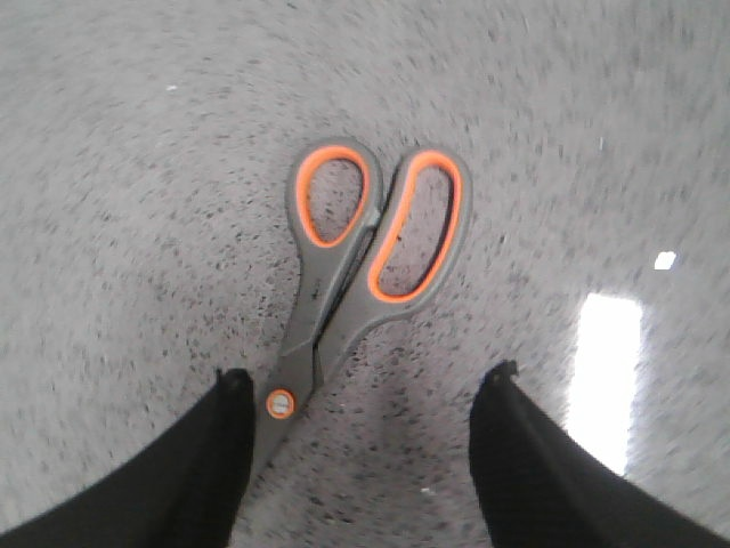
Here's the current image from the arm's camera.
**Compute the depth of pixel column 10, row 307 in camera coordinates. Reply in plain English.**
Estimated at 9.9 in.

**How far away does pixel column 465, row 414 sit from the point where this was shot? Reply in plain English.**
Looks like 8.6 in.

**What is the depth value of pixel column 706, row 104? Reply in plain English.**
That's 9.0 in.

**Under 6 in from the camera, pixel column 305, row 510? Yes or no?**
no

